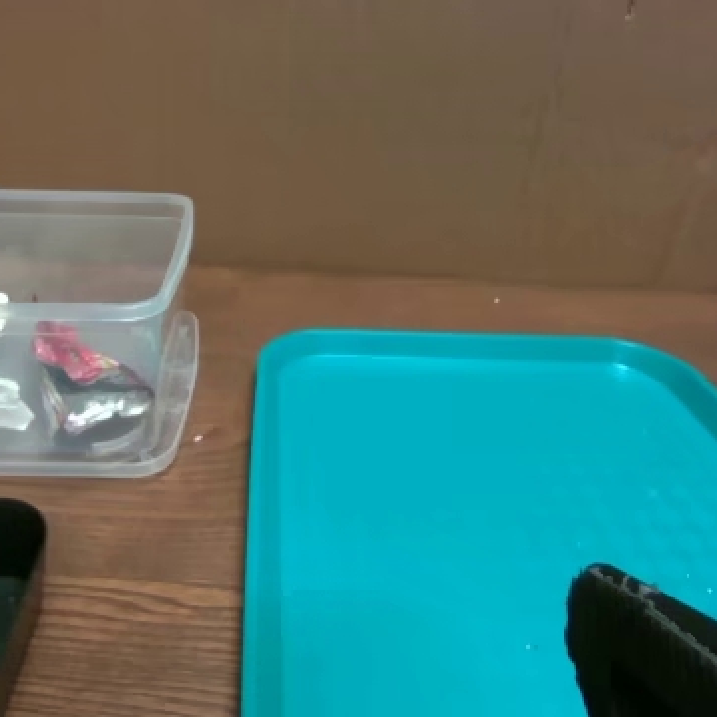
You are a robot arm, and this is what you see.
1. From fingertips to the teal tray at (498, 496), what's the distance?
I'd put it at 292 mm.
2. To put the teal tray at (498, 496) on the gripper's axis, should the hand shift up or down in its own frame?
Move the gripper down.
